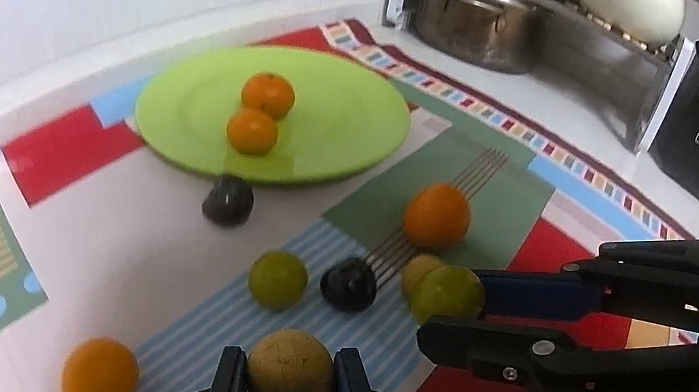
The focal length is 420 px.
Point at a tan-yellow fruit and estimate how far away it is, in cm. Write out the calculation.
Pixel: (292, 385)
Edges: (247, 378), (334, 378)
Size in pixels = 334 - 247 = 87 px
True size ≈ 2.4 cm
Distance = focal length * true size / size in pixels = 420 * 2.4 / 87 = 11.6 cm
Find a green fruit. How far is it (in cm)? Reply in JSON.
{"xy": [278, 279], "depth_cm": 19.5}
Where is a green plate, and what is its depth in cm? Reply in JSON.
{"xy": [349, 139], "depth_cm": 29.7}
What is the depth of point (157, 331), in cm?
19.4
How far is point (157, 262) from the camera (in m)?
0.222
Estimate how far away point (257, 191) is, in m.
0.266
